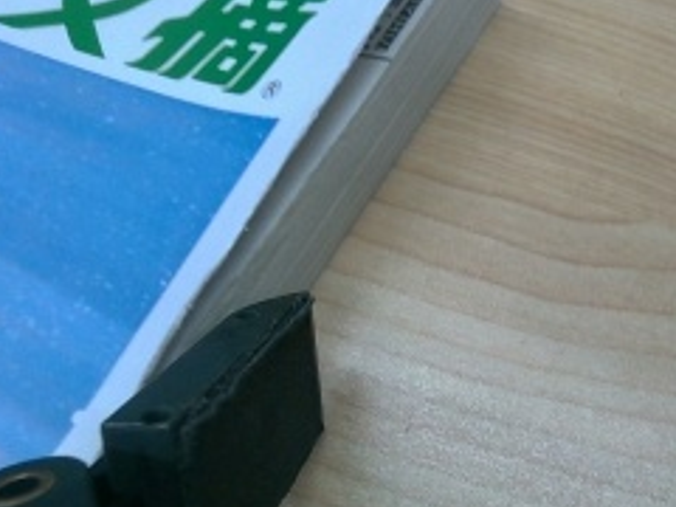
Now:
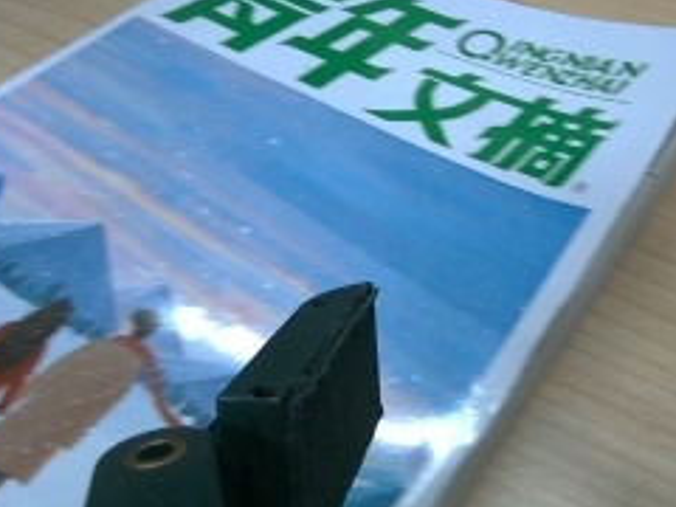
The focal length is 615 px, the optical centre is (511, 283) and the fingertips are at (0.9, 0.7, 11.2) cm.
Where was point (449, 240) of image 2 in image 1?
[78, 193]
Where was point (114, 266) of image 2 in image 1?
out of view
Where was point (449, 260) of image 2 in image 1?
[73, 223]
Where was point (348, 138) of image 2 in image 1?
out of view
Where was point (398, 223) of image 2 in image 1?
[6, 176]
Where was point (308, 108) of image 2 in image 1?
out of view
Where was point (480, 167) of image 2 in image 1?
[137, 78]
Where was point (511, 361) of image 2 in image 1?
[132, 370]
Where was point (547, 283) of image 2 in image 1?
[202, 239]
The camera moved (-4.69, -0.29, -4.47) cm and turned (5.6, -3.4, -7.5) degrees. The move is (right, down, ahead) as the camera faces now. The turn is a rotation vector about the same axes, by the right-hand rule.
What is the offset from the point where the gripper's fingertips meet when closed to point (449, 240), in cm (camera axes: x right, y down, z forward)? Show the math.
In image 1: (78, 193)
Lens distortion: small
With the camera's turn undone = (78, 193) rotated by (-5.6, 3.4, 7.5) degrees = (146, 205)
Shift in x = 146 - 449 = -303 px
Pixels from centre = 146 - 511 = -365 px
Depth = (focal length · move right - pixels from centre · move ahead) / shift = (615 · (-4.69) - (-365) · (-4.47)) / (-303) = (-2884.35 - 1631.55) / (-303) = -4515.9 / (-303) = 14.9 cm
Right of the camera = (x - centre x) · depth / focal length = (449 - 511) · 14.9 / 615 = -1.5 cm
Down from the camera = (y - centre y) · depth / focal length = (240 - 283) · 14.9 / 615 = -1.0 cm
Offset = (right, down, depth) - fingertips = (-1.5, -1.0, 14.9) - (0.9, 0.7, 11.2) = (-2.4, -1.7, 3.7) cm
If I closed now, would that point be between the fingertips? no
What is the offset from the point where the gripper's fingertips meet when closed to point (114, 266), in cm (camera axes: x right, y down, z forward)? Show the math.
In image 1: out of view, so can't triangulate
Depth by eye ≈ 14.3 cm
Right of the camera = (x - centre x) · depth / focal length = (114 - 511) · 14.3 / 615 = -9.2 cm
Down from the camera = (y - centre y) · depth / focal length = (266 - 283) · 14.3 / 615 = -0.4 cm
Offset = (right, down, depth) - fingertips = (-9.2, -0.4, 14.3) - (0.9, 0.7, 11.2) = (-10.1, -1.1, 3.1) cm
If I closed now, would that point be between the fingertips? no
